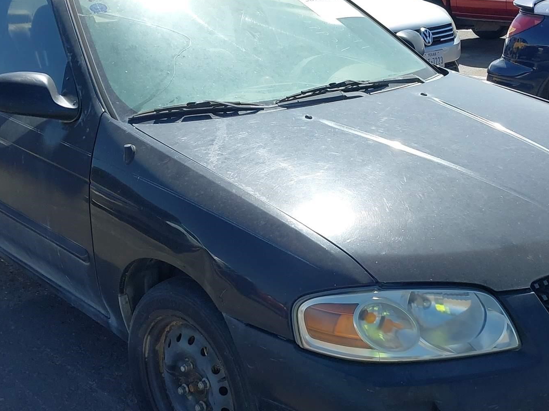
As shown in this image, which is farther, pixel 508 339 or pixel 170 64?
pixel 170 64

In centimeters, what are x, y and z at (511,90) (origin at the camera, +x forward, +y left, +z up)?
(382, -108, 52)

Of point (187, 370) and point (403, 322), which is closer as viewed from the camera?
point (403, 322)

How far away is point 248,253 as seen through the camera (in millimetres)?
2468

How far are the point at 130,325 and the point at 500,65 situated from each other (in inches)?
178

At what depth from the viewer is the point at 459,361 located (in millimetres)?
2243

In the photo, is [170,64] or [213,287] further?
[170,64]

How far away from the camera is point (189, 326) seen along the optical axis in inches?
109

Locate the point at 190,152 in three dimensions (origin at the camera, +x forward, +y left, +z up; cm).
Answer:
(287, 28, 18)

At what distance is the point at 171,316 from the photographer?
9.24 feet

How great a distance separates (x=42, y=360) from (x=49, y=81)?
134 cm

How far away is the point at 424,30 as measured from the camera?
339 inches

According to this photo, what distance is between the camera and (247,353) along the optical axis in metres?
2.46

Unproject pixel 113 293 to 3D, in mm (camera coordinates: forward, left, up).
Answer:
(3155, 588, -323)

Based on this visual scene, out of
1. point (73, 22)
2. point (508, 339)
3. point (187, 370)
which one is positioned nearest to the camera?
point (508, 339)

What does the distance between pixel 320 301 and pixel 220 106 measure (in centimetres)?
115

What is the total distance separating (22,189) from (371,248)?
1807mm

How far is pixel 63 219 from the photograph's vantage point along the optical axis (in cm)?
335

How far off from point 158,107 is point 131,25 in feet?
1.53

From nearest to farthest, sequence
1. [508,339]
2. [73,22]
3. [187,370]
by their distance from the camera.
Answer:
[508,339]
[187,370]
[73,22]

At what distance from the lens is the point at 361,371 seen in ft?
7.38

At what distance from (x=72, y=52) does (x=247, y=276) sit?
53.9 inches

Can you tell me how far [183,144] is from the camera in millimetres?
2926
